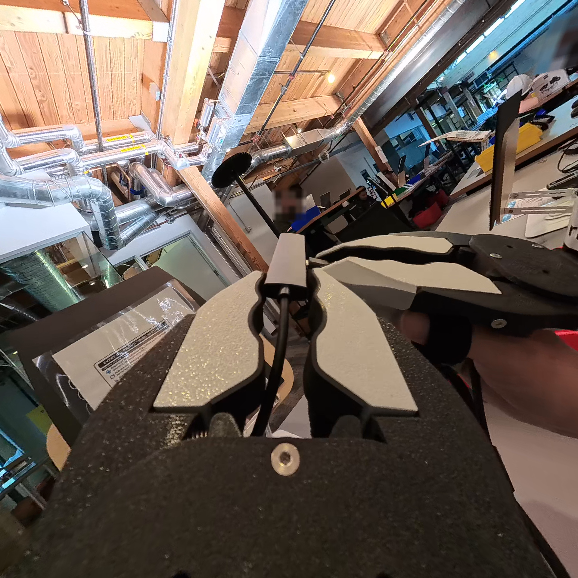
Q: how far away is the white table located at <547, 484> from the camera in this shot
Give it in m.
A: 0.24
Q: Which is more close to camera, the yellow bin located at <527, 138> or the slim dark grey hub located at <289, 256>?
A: slim dark grey hub
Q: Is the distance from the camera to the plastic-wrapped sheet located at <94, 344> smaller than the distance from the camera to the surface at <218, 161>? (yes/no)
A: Yes
